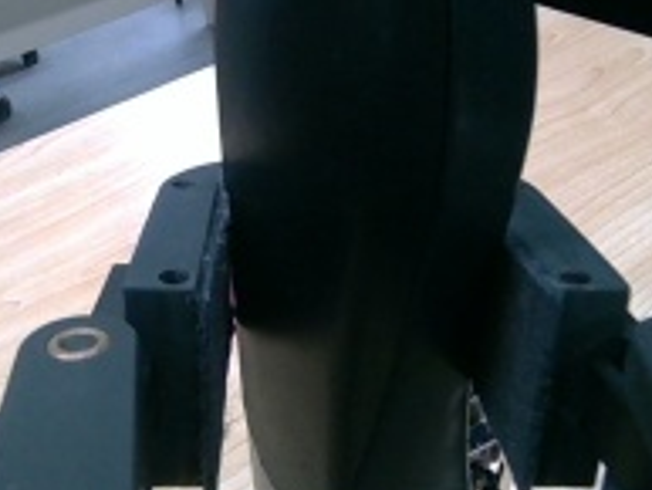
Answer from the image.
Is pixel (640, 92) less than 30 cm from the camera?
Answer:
no
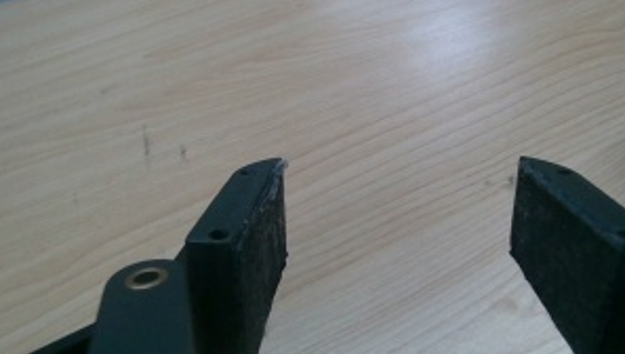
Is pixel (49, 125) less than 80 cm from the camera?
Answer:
yes
